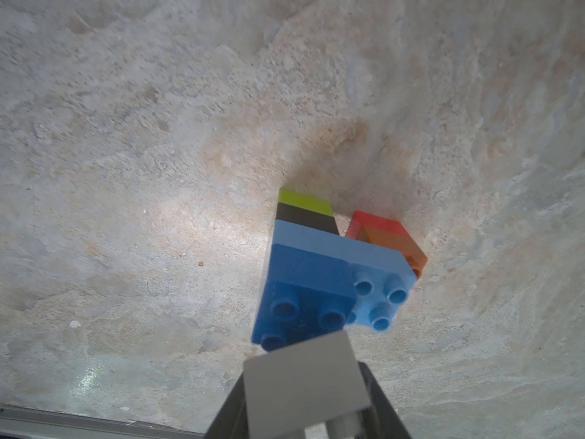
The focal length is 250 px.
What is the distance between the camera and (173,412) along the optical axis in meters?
0.254

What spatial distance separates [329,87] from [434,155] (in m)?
0.072

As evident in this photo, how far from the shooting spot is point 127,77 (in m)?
0.131

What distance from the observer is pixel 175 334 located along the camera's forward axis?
206 mm

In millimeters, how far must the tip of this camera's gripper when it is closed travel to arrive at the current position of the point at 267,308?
27

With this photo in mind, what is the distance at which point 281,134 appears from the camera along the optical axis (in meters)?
0.140

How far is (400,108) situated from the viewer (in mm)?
134

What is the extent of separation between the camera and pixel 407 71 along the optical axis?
12.7 cm

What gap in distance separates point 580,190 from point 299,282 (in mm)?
196

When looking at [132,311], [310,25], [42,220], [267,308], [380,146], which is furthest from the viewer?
[132,311]

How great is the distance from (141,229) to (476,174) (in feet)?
0.708

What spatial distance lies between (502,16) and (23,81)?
0.773 feet

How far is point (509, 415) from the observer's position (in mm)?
260

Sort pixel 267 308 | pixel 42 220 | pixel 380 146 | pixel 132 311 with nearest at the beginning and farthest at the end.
pixel 267 308, pixel 380 146, pixel 42 220, pixel 132 311

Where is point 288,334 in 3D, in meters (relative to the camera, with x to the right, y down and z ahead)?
(-0.002, 0.046, 0.104)

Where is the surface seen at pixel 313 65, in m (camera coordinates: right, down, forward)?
(0.011, -0.072, 0.127)

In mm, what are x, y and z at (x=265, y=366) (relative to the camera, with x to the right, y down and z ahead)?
(-9, 44, 78)

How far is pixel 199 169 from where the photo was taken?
0.149m

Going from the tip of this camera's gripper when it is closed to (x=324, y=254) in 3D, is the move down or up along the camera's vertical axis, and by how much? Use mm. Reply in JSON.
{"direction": "up", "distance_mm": 39}

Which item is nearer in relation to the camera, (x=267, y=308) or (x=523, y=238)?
(x=267, y=308)

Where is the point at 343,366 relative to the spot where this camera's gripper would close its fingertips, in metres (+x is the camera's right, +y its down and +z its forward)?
(0.011, -0.011, -0.016)

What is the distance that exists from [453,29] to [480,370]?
0.271 m

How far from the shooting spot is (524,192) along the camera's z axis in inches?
6.01

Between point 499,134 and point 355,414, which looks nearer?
point 355,414

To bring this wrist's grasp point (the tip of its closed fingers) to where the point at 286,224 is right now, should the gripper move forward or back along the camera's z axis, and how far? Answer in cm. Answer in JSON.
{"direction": "forward", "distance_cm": 3.8}

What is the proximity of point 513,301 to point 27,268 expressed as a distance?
1.211ft

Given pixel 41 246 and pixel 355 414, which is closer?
pixel 355 414
